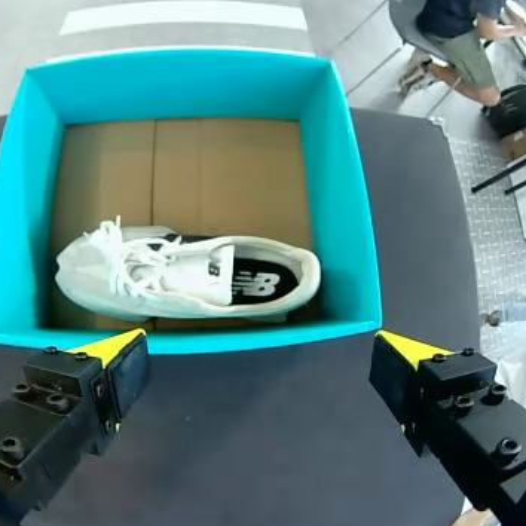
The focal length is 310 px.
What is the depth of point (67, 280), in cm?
28.8
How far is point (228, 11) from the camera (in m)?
1.531
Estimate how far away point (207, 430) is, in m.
0.327
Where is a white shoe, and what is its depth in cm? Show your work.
Location: (189, 275)
Opposite edges: (183, 318), (192, 242)
Size in the image = √((192 - 183)² + (318 - 242)²) = 77 px
Real size ≈ 7.2 cm
Distance from the camera = focal length × real size / size in the image = 310 × 7.2 / 77 = 29.0 cm
